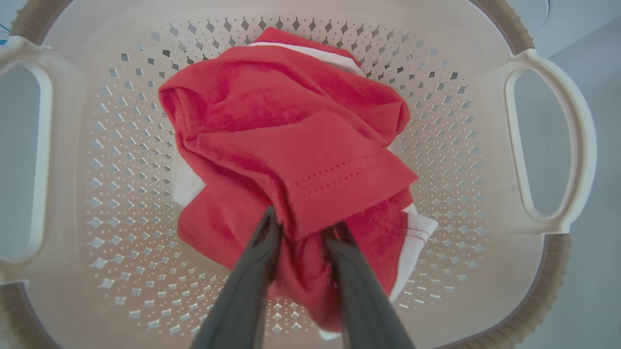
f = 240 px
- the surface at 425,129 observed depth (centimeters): 18.5
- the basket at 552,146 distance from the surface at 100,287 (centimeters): 50.9
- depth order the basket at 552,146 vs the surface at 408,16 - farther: basket at 552,146
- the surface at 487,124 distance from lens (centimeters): 14.5
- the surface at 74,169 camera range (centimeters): 15.9
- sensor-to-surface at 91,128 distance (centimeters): 17.1
